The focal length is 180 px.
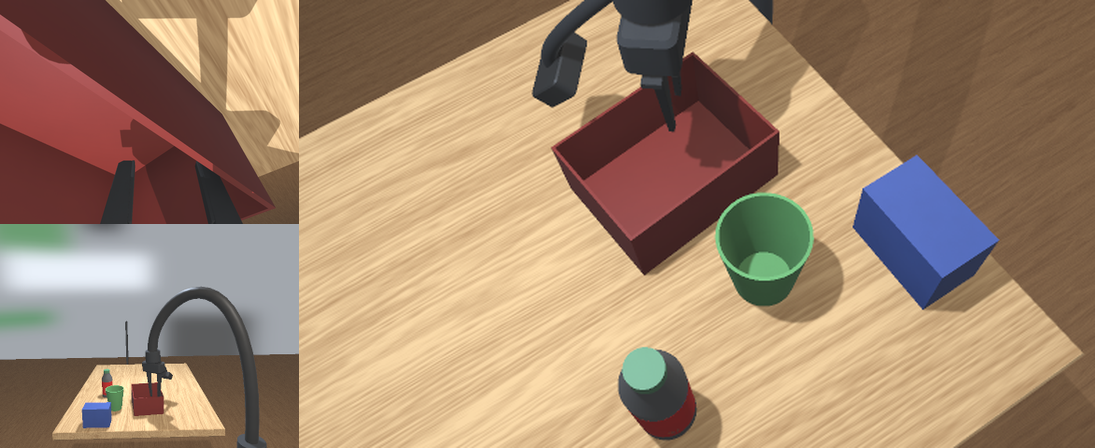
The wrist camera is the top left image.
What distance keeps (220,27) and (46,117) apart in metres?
0.138

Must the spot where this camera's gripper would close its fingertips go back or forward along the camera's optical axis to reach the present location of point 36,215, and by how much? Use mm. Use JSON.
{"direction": "forward", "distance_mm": 23}

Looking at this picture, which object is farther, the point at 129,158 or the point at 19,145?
the point at 129,158

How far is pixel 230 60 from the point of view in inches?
4.89

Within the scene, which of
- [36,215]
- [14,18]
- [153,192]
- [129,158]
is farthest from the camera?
[129,158]

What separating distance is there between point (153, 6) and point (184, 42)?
2.8 centimetres

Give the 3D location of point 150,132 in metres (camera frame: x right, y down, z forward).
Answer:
(0.001, 0.018, 0.159)

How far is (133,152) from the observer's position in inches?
6.86

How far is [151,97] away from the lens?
62 millimetres

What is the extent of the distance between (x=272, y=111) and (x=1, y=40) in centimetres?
20.0

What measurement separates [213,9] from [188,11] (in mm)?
14

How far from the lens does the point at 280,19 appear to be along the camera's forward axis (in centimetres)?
10.9

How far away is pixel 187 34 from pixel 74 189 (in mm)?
148

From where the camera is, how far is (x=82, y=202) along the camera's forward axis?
153mm

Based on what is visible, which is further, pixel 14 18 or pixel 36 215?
pixel 36 215

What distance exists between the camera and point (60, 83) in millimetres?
124

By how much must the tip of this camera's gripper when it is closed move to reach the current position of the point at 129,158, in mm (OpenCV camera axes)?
(-28, 18, 79)

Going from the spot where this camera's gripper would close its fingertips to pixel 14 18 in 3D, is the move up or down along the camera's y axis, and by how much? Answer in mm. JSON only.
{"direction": "up", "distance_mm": 46}

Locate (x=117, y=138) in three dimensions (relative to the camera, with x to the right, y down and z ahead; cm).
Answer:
(-2.9, 2.3, 16.1)

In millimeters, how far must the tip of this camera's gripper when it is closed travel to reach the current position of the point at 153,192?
72

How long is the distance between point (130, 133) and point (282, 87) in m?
0.125

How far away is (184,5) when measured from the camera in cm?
10.2

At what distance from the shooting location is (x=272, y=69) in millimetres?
130

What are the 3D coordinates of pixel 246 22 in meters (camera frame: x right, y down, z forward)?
(0.058, -0.054, 0.109)

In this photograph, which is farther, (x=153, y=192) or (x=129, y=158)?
(x=129, y=158)

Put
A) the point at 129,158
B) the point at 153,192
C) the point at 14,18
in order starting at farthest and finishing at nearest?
the point at 129,158 → the point at 153,192 → the point at 14,18

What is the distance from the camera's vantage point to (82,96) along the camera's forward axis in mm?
132
